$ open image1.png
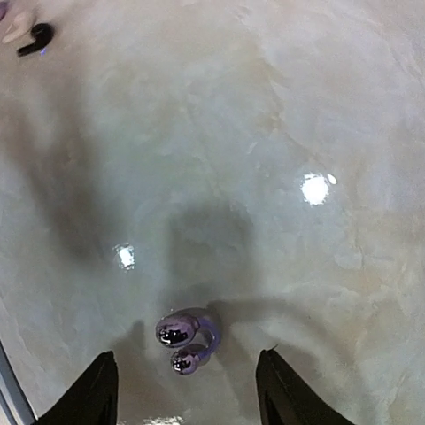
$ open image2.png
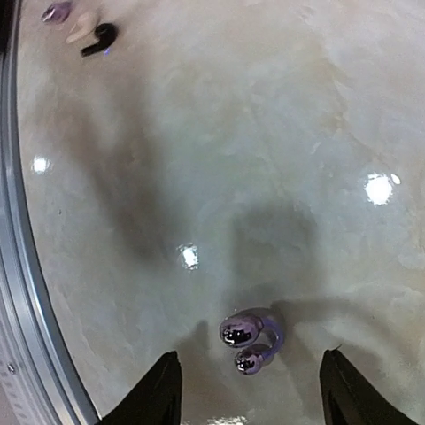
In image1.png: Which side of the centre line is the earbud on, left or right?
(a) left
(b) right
a
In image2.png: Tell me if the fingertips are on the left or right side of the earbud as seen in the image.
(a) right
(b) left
a
